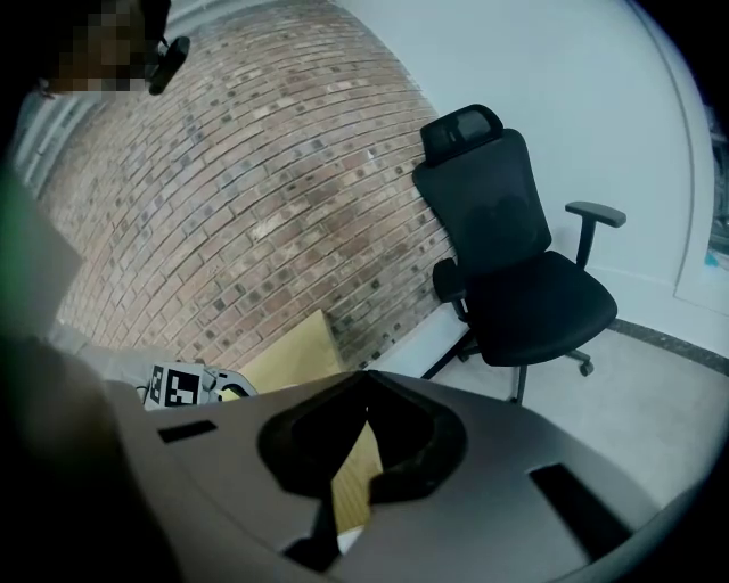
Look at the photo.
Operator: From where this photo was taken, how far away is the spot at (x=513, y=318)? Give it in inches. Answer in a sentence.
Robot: It's about 18.7 inches away.
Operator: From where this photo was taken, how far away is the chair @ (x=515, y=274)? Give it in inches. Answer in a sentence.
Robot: It's about 23.7 inches away.
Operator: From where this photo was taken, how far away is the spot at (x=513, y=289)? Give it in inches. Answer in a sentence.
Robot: It's about 22.0 inches away.
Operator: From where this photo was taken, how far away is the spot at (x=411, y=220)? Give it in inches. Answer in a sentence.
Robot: It's about 28.7 inches away.
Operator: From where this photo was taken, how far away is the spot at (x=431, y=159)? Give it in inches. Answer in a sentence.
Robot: It's about 23.8 inches away.
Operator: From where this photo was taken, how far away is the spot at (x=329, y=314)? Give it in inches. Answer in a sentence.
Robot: It's about 26.7 inches away.
